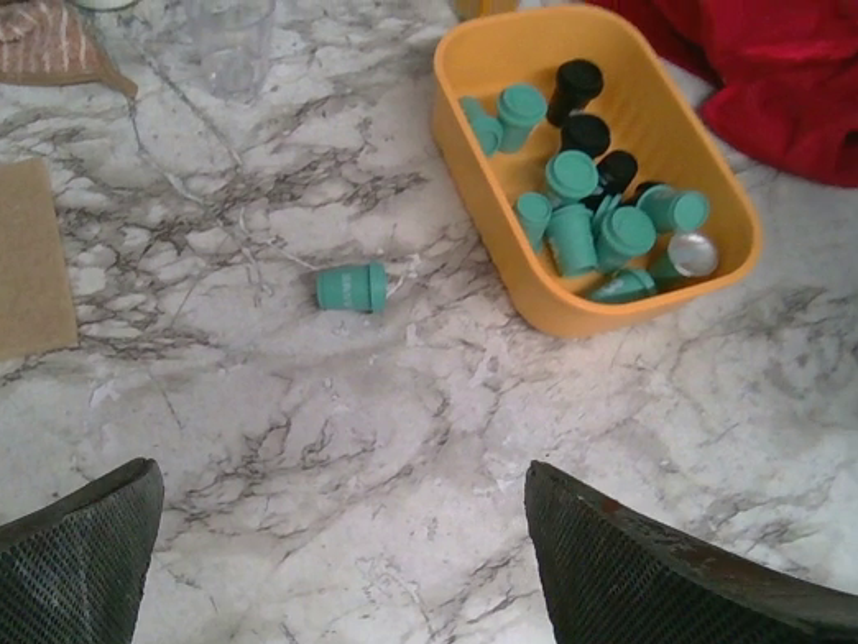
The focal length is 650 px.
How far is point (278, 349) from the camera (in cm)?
42.2
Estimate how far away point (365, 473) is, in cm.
39.7
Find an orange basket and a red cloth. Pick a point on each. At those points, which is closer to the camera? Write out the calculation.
Orange basket: at (488, 53), depth ≈ 47.4 cm
Red cloth: at (788, 61), depth ≈ 53.3 cm
Comparison: 47.4 < 53.3
Answer: orange basket
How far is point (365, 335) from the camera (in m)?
0.430
